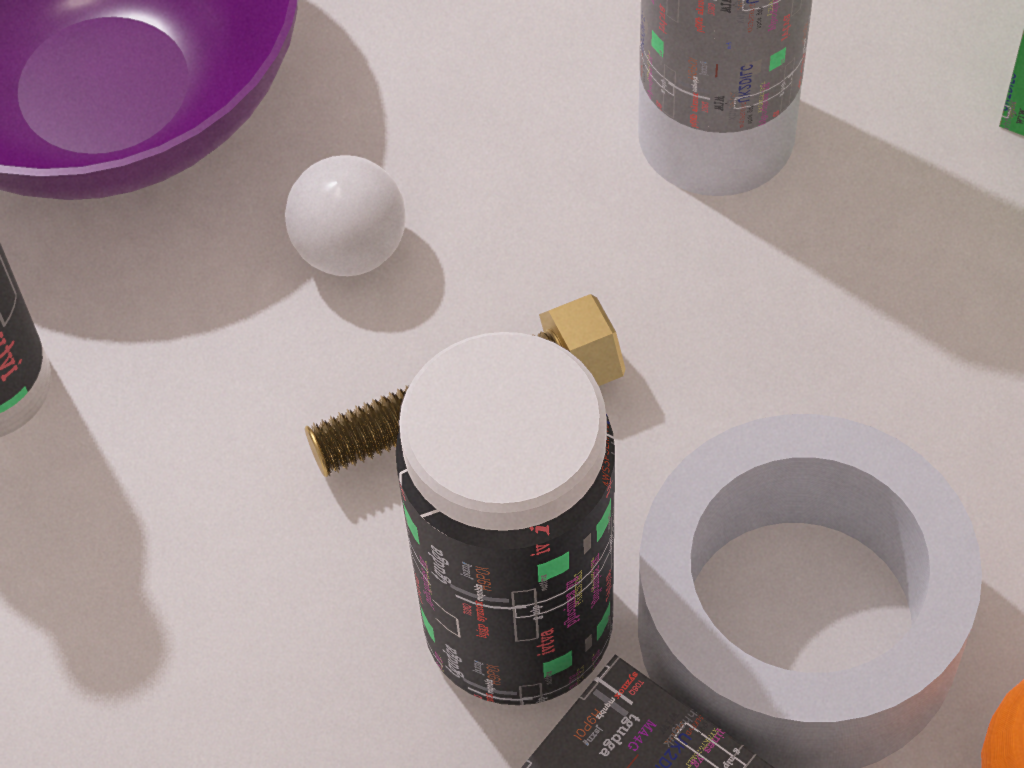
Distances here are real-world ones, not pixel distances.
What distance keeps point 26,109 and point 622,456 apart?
275 mm

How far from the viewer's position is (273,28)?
861 mm

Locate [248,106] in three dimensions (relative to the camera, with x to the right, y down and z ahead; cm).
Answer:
(-9.5, -10.0, 81.9)

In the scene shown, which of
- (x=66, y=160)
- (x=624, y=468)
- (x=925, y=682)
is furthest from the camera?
(x=66, y=160)

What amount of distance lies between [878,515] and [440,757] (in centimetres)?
16.6

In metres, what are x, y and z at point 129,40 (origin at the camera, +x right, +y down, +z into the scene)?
(-0.151, -0.135, 0.895)

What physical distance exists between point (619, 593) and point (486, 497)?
0.153m

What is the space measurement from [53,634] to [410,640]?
12.2cm

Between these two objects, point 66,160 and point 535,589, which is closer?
point 535,589

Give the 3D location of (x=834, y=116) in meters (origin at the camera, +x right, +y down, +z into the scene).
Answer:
(0.124, -0.102, 0.870)

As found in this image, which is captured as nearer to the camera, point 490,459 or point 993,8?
point 490,459

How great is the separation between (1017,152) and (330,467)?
0.946ft

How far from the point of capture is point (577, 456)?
0.637m

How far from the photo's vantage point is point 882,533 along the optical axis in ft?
2.501

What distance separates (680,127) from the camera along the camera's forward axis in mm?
823

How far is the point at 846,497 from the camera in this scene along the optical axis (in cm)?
76.0

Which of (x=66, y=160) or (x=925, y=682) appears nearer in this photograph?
(x=925, y=682)

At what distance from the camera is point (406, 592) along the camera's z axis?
0.776 metres

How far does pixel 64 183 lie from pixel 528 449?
24.7 cm

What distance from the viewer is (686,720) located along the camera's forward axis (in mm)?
707

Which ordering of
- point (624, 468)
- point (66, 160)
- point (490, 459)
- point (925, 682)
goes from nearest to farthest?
point (490, 459) → point (925, 682) → point (624, 468) → point (66, 160)

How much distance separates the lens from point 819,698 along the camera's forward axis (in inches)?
27.57

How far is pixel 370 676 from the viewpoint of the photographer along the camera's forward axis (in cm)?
76.1
